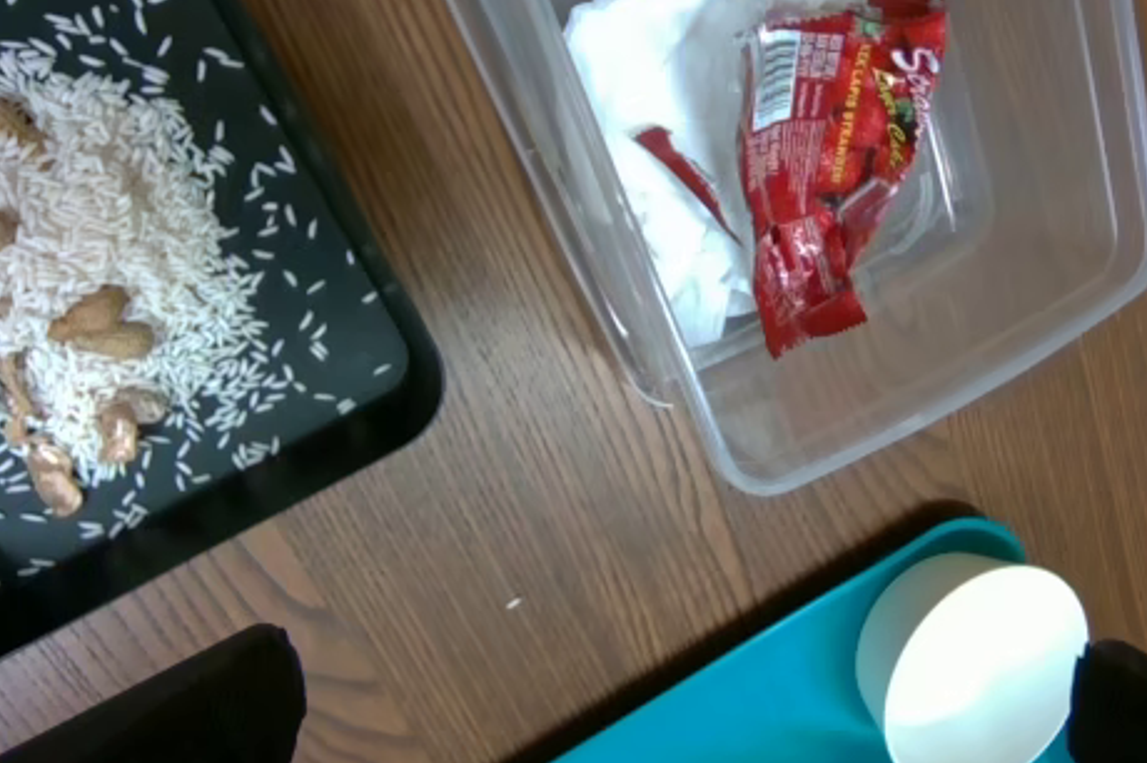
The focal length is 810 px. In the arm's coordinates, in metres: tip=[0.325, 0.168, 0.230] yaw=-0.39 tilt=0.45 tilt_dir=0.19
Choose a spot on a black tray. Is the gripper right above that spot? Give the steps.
Black tray: at (46, 569)
Going straight down, the gripper lands at: (457, 347)
Error right in the picture ~ -0.141 m
Error up in the picture ~ -0.070 m
Picture right, in the arm's axes = (cos(yaw), sin(yaw)) = (cos(-0.39), sin(-0.39)) = (0.925, -0.380)
Picture up, in the arm's axes = (-sin(yaw), cos(yaw)) = (0.380, 0.925)
Move = error right * picture right + error up * picture up = -0.141 * (0.925, -0.380) + (-0.070) * (0.380, 0.925) = (-0.157, -0.011) m
New position = tip + move = (0.325, 0.168) + (-0.157, -0.011) = (0.168, 0.157) m
Distance to move = sqrt((-0.157)**2 + (-0.011)**2) = 0.157 m
Lined up (within 0.02 m)? 0.157 >= 0.02, so no
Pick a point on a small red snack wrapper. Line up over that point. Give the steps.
Small red snack wrapper: at (844, 68)
Going straight down, the gripper lands at: (457, 347)
Error right in the picture ~ 0.120 m
Error up in the picture ~ 0.099 m
Picture right, in the arm's axes = (cos(yaw), sin(yaw)) = (cos(-0.39), sin(-0.39)) = (0.925, -0.380)
Picture up, in the arm's axes = (-sin(yaw), cos(yaw)) = (0.380, 0.925)
Move = error right * picture right + error up * picture up = 0.120 * (0.925, -0.380) + 0.099 * (0.380, 0.925) = (0.149, 0.046) m
New position = tip + move = (0.325, 0.168) + (0.149, 0.046) = (0.474, 0.214) m
Distance to move = sqrt(0.149**2 + 0.046**2) = 0.156 m
Already lined up (within 0.02 m)? 0.156 >= 0.02, so no
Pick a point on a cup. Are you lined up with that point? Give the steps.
Cup: at (976, 634)
Going straight down, the gripper lands at: (457, 347)
Error right in the picture ~ 0.223 m
Error up in the picture ~ -0.141 m
Picture right, in the arm's axes = (cos(yaw), sin(yaw)) = (cos(-0.39), sin(-0.39)) = (0.925, -0.380)
Picture up, in the arm's axes = (-sin(yaw), cos(yaw)) = (0.380, 0.925)
Move = error right * picture right + error up * picture up = 0.223 * (0.925, -0.380) + (-0.141) * (0.380, 0.925) = (0.153, -0.215) m
New position = tip + move = (0.325, 0.168) + (0.153, -0.215) = (0.478, -0.047) m
Distance to move = sqrt(0.153**2 + (-0.215)**2) = 0.264 m
Lined up (within 0.02 m)? 0.264 >= 0.02, so no
